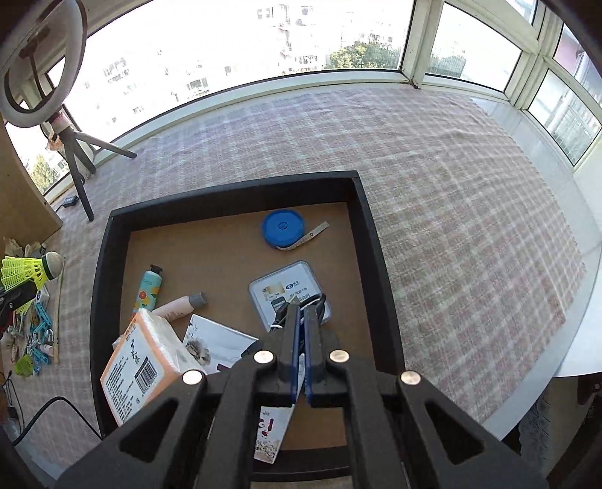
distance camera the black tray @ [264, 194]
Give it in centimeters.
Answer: 26.9
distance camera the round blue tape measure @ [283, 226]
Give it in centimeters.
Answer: 26.9
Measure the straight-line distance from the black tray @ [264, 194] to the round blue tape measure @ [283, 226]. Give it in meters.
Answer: 0.045
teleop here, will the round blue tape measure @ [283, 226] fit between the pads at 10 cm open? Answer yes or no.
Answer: Yes
